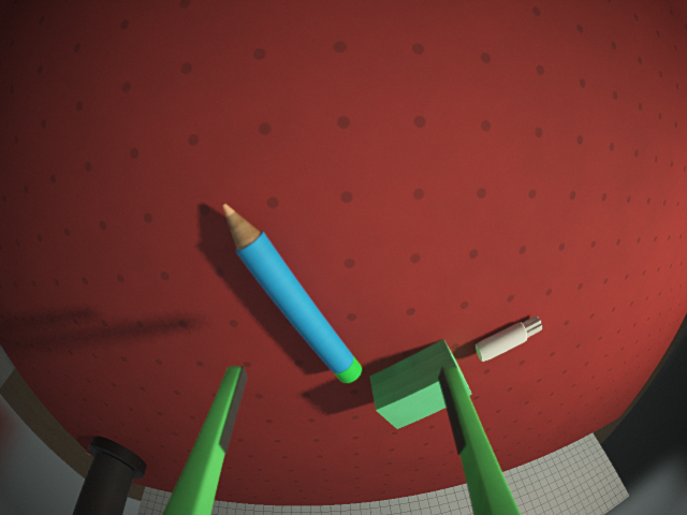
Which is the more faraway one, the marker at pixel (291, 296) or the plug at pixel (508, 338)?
The plug.
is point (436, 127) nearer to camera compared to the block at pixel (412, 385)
Yep.
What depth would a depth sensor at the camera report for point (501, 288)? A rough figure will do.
184mm.
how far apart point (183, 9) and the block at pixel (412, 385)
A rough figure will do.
257mm.
